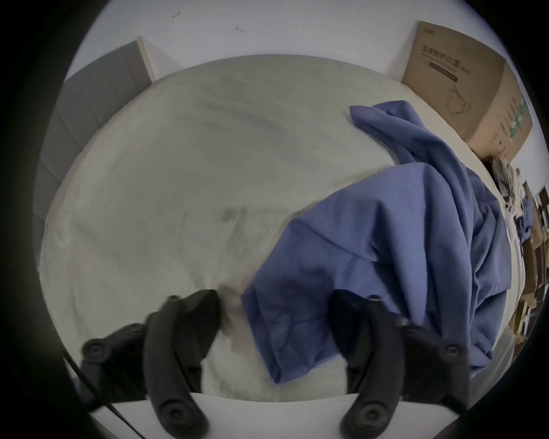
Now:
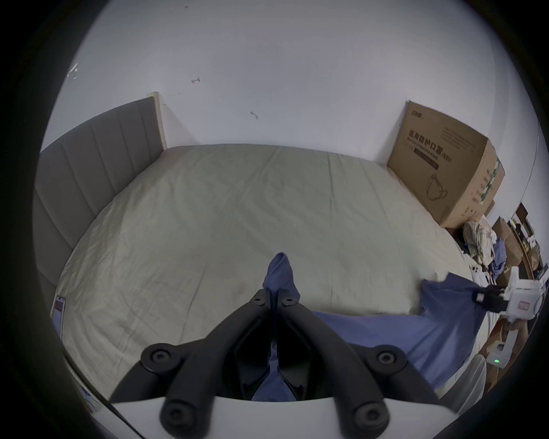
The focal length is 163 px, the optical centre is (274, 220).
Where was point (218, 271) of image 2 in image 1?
[149, 131]
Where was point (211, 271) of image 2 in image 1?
[144, 132]
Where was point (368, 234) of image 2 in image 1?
[362, 98]
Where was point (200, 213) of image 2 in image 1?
[160, 100]
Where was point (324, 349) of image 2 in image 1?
on the gripper
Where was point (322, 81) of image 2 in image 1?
out of view
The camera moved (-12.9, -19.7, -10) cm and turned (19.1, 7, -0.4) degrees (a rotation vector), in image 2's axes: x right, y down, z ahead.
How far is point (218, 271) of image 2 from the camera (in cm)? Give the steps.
Match in image 1: (149, 131)
Lens distortion: too large to triangulate
Estimated depth: about 31.6 cm
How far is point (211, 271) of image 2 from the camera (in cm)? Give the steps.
Match in image 1: (144, 132)
Lens distortion: too large to triangulate
Estimated depth: about 31.5 cm
